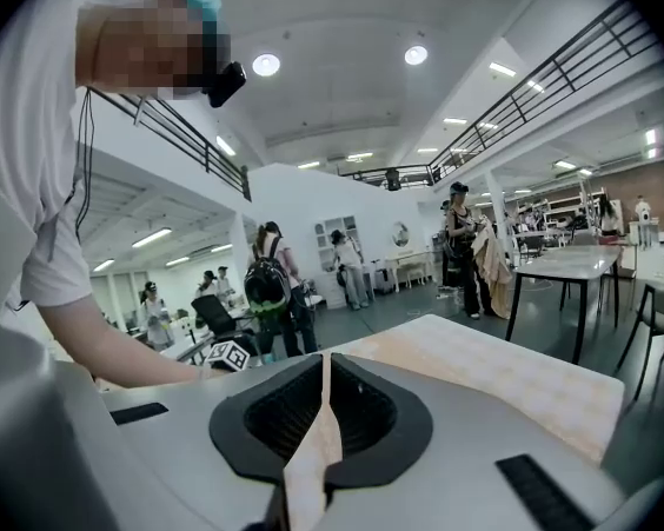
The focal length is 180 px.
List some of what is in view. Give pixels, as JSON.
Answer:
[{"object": "cloth", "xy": [496, 376]}]

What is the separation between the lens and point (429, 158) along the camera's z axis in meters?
7.36

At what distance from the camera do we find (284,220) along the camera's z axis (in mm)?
3792

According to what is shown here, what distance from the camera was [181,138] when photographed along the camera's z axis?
6.088 ft

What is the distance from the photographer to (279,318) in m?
1.52

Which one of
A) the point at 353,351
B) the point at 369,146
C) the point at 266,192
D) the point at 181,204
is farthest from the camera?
the point at 369,146

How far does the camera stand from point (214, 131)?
121.42 inches

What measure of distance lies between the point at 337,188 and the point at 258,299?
339.1 cm

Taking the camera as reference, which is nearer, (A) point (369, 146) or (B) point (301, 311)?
(B) point (301, 311)

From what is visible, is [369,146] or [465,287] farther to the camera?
[369,146]

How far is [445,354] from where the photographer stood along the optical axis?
43.4 cm

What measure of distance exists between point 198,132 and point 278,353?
3803 mm

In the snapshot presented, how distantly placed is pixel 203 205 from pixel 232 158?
4.38m

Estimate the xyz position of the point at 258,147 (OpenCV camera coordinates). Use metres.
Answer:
(-2.450, -4.000, 5.124)

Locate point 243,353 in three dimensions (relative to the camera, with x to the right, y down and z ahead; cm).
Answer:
(-23.5, 23.5, 41.1)

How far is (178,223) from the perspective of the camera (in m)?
3.09

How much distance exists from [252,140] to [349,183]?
358.7 cm

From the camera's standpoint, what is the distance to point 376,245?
395.3 cm
